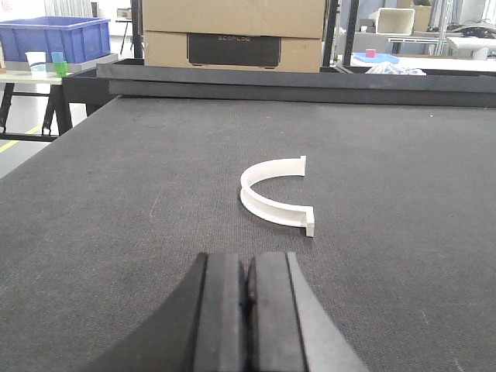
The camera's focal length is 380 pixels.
1. checking depth order, point (x=416, y=340) or point (x=217, y=272) nearer the camera?
Looks like point (x=217, y=272).
2. checking depth order, the blue bin at (x=54, y=37) or point (x=224, y=65) nearer the camera?
Looks like point (x=224, y=65).
3. checking depth order, point (x=353, y=305) or point (x=213, y=43) nearer the camera?
Looks like point (x=353, y=305).
4. checking depth order, point (x=360, y=135) or point (x=272, y=349) nearer the camera?
Looks like point (x=272, y=349).
